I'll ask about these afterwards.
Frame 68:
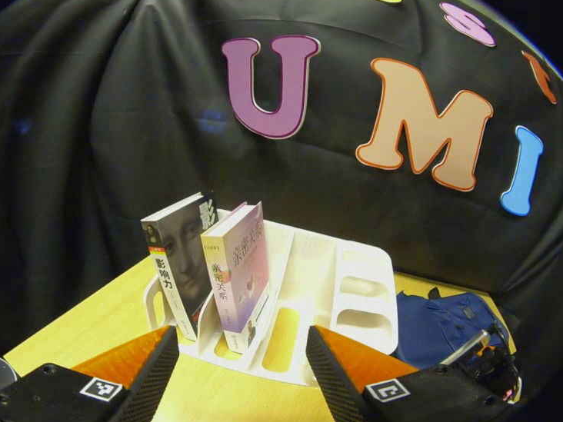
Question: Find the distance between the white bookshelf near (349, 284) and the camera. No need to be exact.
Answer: Approx. 36 centimeters

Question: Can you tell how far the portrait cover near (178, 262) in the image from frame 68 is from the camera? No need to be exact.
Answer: Approx. 30 centimeters

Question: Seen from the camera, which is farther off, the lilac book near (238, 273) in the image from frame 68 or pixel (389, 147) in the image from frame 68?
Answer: Pixel (389, 147) in the image from frame 68

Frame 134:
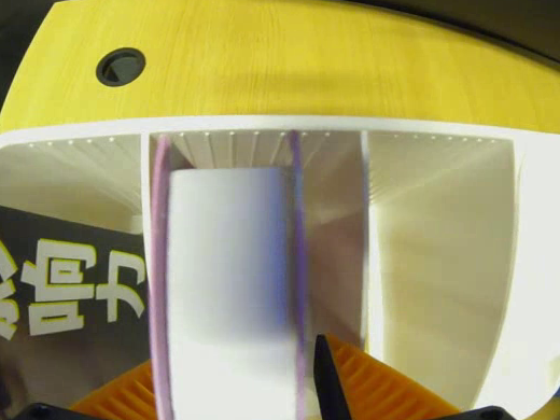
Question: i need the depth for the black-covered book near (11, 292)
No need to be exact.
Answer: Approx. 10 centimeters

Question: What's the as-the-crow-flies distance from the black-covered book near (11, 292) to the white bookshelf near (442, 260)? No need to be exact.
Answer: Approx. 24 centimeters

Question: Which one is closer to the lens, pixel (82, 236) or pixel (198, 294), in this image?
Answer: Pixel (198, 294)

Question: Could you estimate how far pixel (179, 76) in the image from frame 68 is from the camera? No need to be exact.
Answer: Approx. 52 centimeters

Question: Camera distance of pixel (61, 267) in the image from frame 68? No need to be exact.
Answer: Approx. 50 centimeters

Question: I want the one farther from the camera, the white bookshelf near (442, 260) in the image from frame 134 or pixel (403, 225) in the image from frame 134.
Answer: Pixel (403, 225) in the image from frame 134

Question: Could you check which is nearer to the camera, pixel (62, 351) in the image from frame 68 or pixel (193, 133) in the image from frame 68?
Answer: Pixel (62, 351) in the image from frame 68

